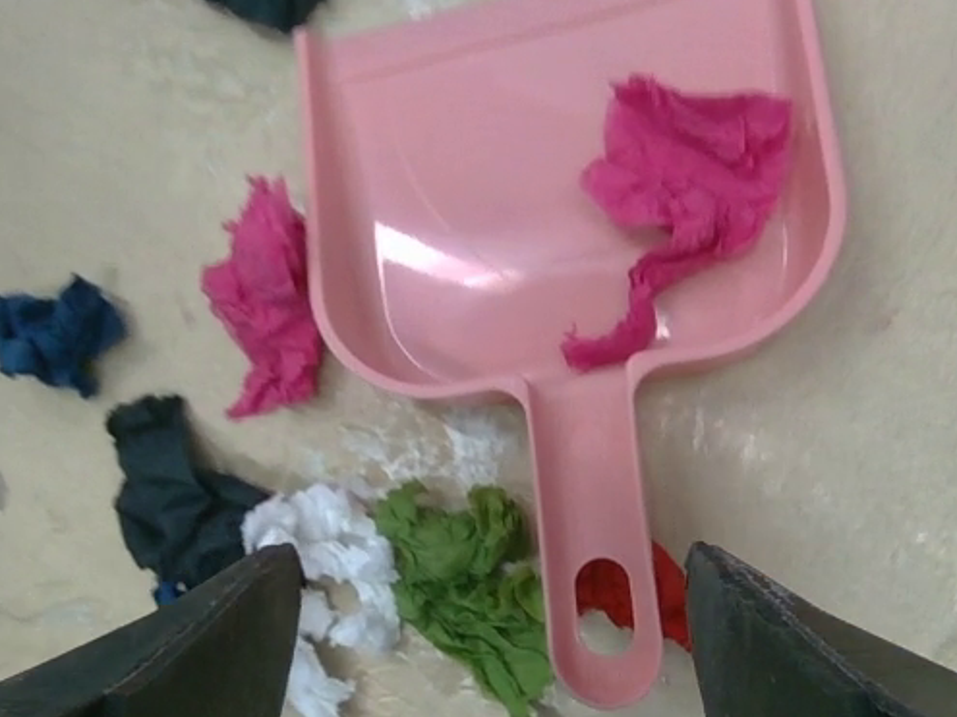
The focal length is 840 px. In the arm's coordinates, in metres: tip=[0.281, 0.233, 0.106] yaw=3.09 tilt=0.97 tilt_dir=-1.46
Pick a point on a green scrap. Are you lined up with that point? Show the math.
Green scrap: pixel (463, 569)
Where the gripper would land if lowered vertically: (537, 602)
Error right in the image ≈ -0.025 m
Error up in the image ≈ 0.008 m
Image right, in the arm's axes = (cos(yaw), sin(yaw)) = (cos(3.09), sin(3.09)) = (-0.999, 0.052)
Image up, in the arm's axes = (-sin(yaw), cos(yaw)) = (-0.052, -0.999)
Move = error right × image right + error up × image up = -0.025 × (-0.999, 0.052) + 0.008 × (-0.052, -0.999) = (0.025, -0.009) m
Goal = tip + move = (0.281, 0.233) + (0.025, -0.009) = (0.306, 0.224) m
Distance to move = √(0.025² + (-0.009)²) = 0.027 m
Lined up (within 0.02 m)? 0.027 ≥ 0.02, so no
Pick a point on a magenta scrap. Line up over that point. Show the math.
Magenta scrap: pixel (685, 171)
Where the gripper would land if lowered vertically: (537, 602)
Error right in the image ≈ 0.037 m
Error up in the image ≈ 0.114 m
Image right, in the arm's axes = (cos(yaw), sin(yaw)) = (cos(3.09), sin(3.09)) = (-0.999, 0.052)
Image up, in the arm's axes = (-sin(yaw), cos(yaw)) = (-0.052, -0.999)
Move = error right × image right + error up × image up = 0.037 × (-0.999, 0.052) + 0.114 × (-0.052, -0.999) = (-0.043, -0.112) m
Goal = tip + move = (0.281, 0.233) + (-0.043, -0.112) = (0.238, 0.121) m
Distance to move = √((-0.043)² + (-0.112)²) = 0.120 m
Lined up before moving (within 0.02 m)? 0.120 ≥ 0.02, so no
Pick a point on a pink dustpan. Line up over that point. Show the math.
Pink dustpan: pixel (472, 201)
Where the gripper would land if lowered vertically: (537, 602)
Error right in the image ≈ -0.024 m
Error up in the image ≈ 0.116 m
Image right, in the arm's axes = (cos(yaw), sin(yaw)) = (cos(3.09), sin(3.09)) = (-0.999, 0.052)
Image up, in the arm's axes = (-sin(yaw), cos(yaw)) = (-0.052, -0.999)
Move = error right × image right + error up × image up = -0.024 × (-0.999, 0.052) + 0.116 × (-0.052, -0.999) = (0.018, -0.117) m
Goal = tip + move = (0.281, 0.233) + (0.018, -0.117) = (0.299, 0.116) m
Distance to move = √(0.018² + (-0.117)²) = 0.118 m
Lined up before moving (within 0.02 m)? 0.118 ≥ 0.02, so no
